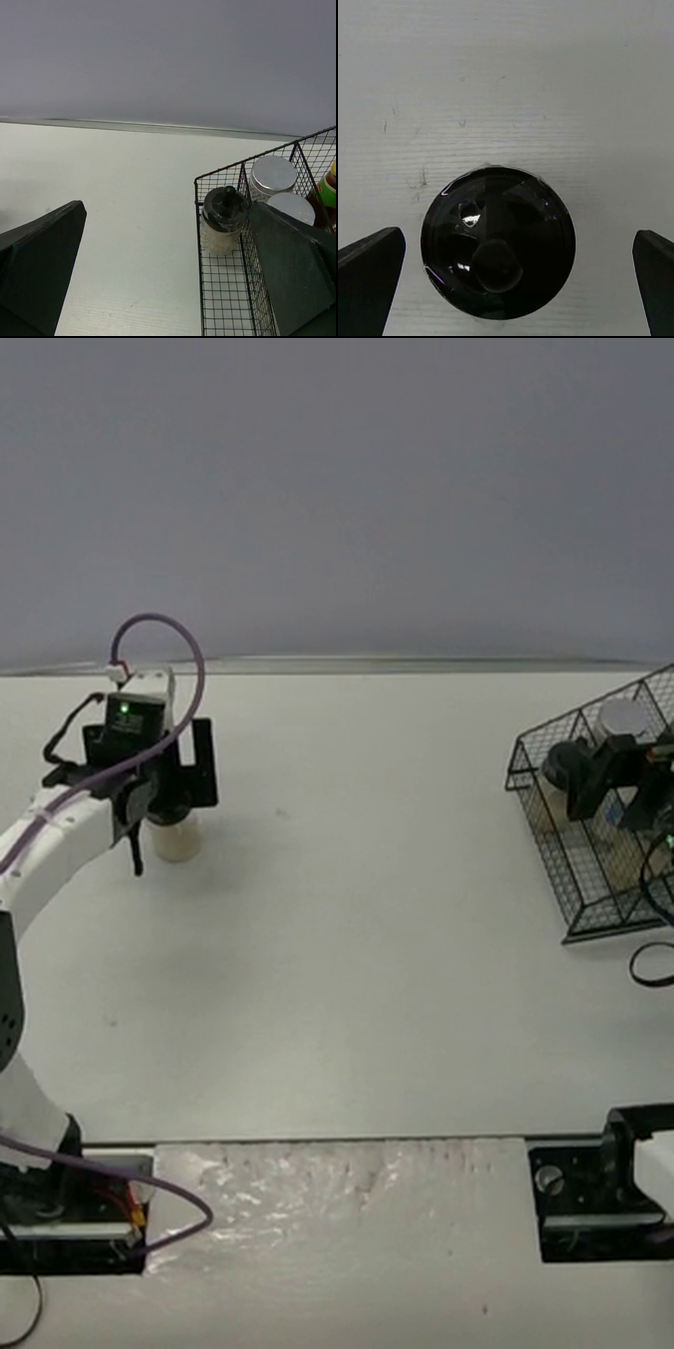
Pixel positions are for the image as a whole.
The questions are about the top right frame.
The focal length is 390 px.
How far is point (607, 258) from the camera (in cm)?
26.5
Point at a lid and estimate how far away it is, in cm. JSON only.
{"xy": [498, 243], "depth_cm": 13.3}
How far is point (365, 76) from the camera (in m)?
0.252
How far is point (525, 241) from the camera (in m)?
0.143
